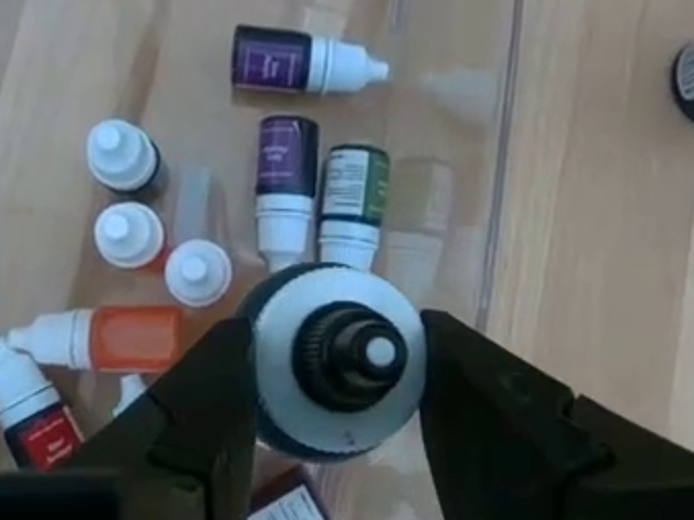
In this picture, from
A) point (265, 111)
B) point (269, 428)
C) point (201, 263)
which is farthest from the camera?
point (265, 111)

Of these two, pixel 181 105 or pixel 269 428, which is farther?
pixel 181 105

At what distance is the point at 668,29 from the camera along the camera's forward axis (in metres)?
0.242

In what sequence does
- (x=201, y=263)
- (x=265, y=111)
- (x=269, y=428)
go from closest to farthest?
(x=269, y=428), (x=201, y=263), (x=265, y=111)

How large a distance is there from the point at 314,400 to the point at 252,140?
0.142 m

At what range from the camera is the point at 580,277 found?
9.16 inches

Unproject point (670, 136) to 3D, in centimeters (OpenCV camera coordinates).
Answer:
(11.1, -4.3, 24.0)

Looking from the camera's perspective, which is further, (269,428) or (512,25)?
(512,25)

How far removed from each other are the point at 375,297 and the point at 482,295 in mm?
136

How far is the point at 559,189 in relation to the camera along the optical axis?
233mm

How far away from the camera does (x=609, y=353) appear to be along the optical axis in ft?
0.765

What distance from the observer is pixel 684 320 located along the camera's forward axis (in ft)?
0.781

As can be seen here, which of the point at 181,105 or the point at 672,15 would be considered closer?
the point at 181,105

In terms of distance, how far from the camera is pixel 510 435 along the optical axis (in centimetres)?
7.3

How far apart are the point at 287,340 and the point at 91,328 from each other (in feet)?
0.392

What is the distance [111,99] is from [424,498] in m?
0.167

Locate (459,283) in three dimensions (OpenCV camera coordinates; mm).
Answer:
(37, 8, 226)

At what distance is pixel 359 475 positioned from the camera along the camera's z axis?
0.719 ft

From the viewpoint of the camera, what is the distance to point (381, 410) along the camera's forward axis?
9.5 cm

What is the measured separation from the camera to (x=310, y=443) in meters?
0.093

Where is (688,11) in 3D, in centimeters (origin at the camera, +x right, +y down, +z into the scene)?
(12.1, -8.9, 24.4)

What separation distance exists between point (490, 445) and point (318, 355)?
0.025 metres

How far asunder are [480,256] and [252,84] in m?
0.094
